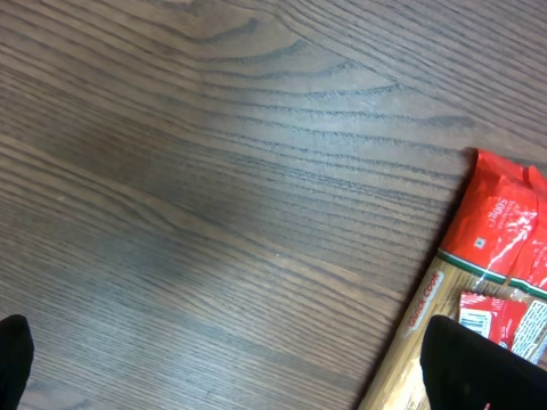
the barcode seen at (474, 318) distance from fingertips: 19.3 centimetres
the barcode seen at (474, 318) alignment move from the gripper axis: right: 14.8 centimetres, then down: 8.1 centimetres
